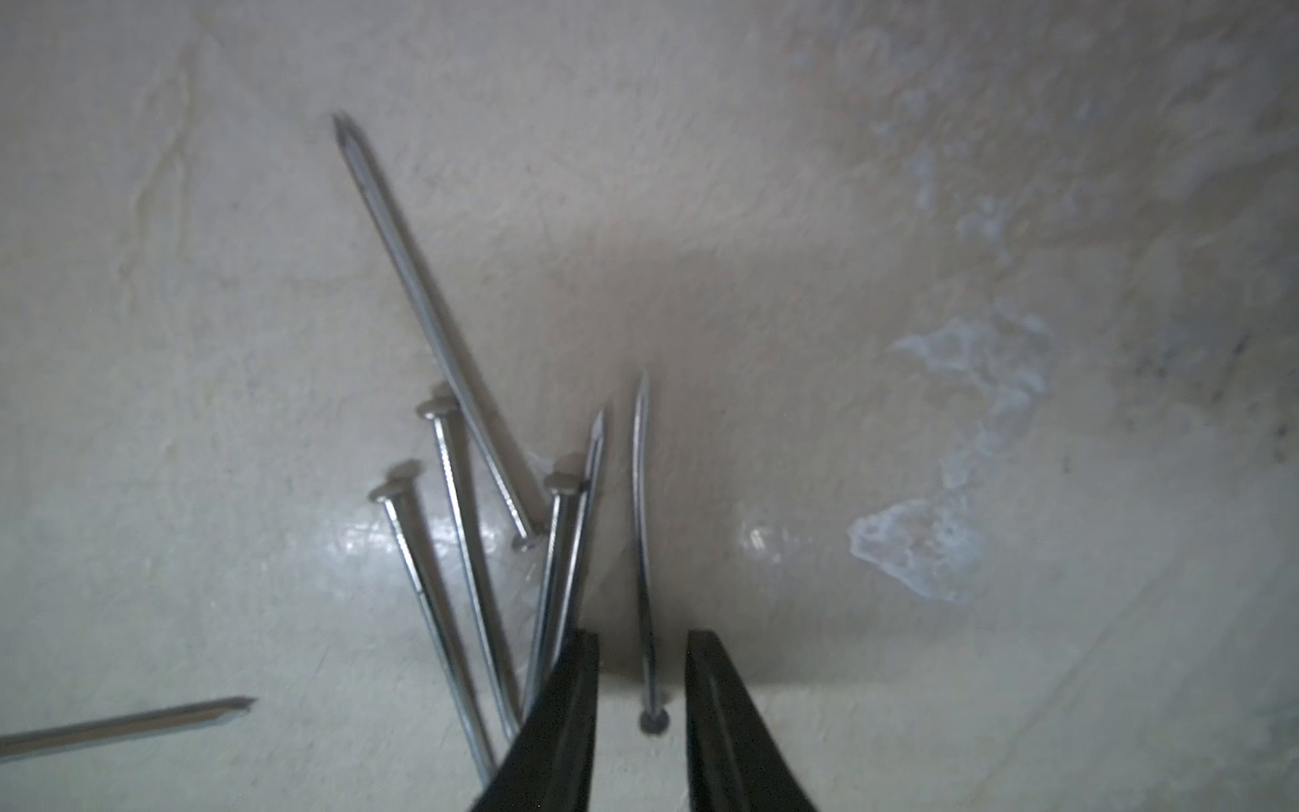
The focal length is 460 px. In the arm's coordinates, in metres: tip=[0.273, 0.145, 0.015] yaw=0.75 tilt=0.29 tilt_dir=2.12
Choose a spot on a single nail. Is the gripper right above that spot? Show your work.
Single nail: at (643, 562)
Where the gripper would land: (643, 647)
Error right in the image ≈ 0.000 m
Error up in the image ≈ 0.019 m
Image right, in the arm's axes = (cos(yaw), sin(yaw)) = (cos(0.75), sin(0.75)) = (0.732, 0.682)
Image up, in the arm's axes = (-sin(yaw), cos(yaw)) = (-0.682, 0.732)
Move = error right × image right + error up × image up = 0.000 × (0.732, 0.682) + 0.019 × (-0.682, 0.732) = (-0.013, 0.014) m
Target = tip + move = (0.273, 0.145) + (-0.013, 0.014) = (0.260, 0.159) m
Distance to move = √((-0.013)² + 0.014²) = 0.019 m
Lined up (within 0.02 m)? 0.019 < 0.02, so yes
